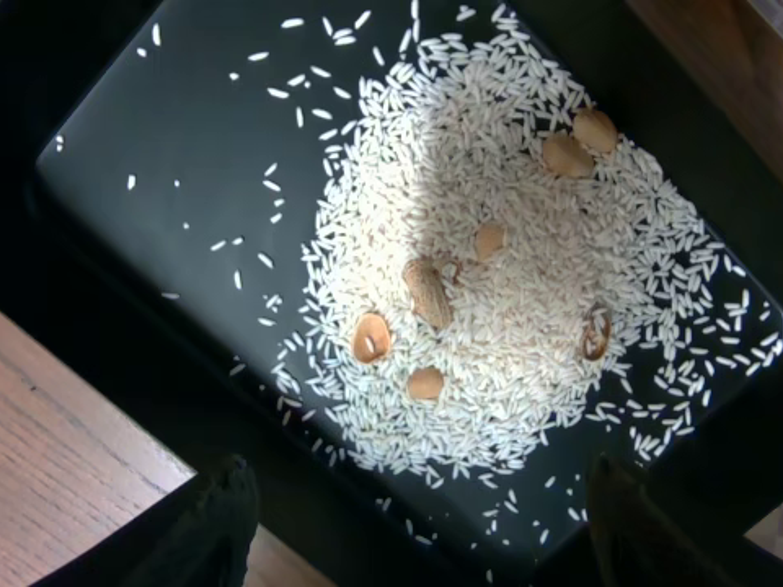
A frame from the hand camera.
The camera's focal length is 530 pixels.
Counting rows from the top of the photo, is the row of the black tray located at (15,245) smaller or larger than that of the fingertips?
smaller
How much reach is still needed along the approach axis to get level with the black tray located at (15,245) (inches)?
3.7 inches
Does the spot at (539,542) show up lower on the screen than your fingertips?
yes
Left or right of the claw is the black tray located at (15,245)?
left
